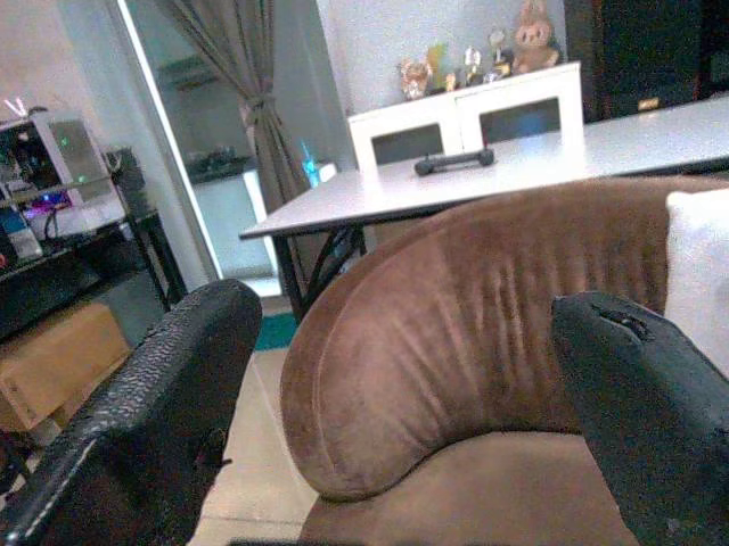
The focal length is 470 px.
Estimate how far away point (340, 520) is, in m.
0.669
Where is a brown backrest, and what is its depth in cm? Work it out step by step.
Location: (422, 353)
Opposite edges: (473, 203), (543, 430)
Span in pixels = √((543 - 473)² + (430 - 203)²) = 238 px
Real span ≈ 39.1 cm
Distance = focal length × real span / span in pixels = 470 × 39.1 / 238 = 77.2 cm
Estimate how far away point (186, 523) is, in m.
0.070
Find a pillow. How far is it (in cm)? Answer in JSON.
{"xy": [697, 302], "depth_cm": 49.0}
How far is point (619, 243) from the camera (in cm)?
67.0
